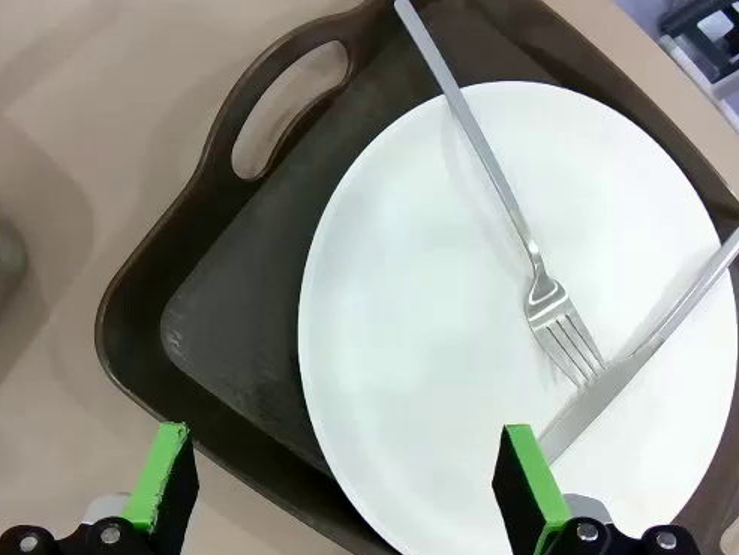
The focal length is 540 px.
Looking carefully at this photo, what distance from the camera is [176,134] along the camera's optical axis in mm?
250

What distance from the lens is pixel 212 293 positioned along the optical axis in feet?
0.797

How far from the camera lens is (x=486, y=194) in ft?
0.920

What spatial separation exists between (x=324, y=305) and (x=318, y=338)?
1.5cm

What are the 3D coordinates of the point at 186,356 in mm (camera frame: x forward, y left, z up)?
(237, 83, -36)

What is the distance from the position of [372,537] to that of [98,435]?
139mm

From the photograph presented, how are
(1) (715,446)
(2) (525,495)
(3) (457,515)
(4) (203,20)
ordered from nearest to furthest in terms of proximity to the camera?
(2) (525,495), (3) (457,515), (4) (203,20), (1) (715,446)

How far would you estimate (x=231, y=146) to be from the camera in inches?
9.81

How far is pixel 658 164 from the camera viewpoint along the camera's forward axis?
29.1cm

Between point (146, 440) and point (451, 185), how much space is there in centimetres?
19.2

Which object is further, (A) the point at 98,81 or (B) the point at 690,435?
(B) the point at 690,435

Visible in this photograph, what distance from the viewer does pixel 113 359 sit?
0.732 ft

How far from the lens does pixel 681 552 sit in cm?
8.6

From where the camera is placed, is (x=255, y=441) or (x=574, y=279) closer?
(x=255, y=441)

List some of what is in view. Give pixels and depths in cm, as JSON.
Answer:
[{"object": "fork", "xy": [550, 309], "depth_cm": 27.9}, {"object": "knife", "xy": [661, 338], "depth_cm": 28.6}]

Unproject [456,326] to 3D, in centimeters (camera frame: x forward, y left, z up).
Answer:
(26.4, -4.3, -2.4)

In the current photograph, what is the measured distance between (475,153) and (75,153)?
0.202m

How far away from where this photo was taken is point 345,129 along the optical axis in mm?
269
